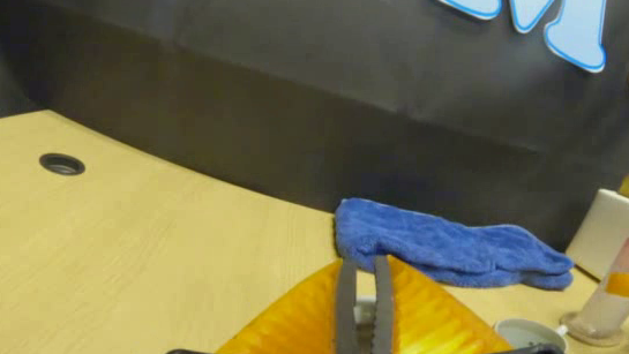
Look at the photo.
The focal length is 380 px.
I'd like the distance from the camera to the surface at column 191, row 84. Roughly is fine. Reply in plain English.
The depth is 472 millimetres.
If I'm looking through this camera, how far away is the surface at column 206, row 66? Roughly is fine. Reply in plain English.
The depth is 463 millimetres.
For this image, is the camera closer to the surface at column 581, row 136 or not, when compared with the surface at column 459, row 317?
no
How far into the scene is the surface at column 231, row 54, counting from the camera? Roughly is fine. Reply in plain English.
Maybe 458 millimetres.
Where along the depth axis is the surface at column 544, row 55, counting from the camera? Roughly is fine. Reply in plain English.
It's roughly 482 millimetres from the lens.
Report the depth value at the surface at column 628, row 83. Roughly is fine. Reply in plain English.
509 millimetres.
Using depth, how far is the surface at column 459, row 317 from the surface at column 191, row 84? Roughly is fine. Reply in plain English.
~468 millimetres
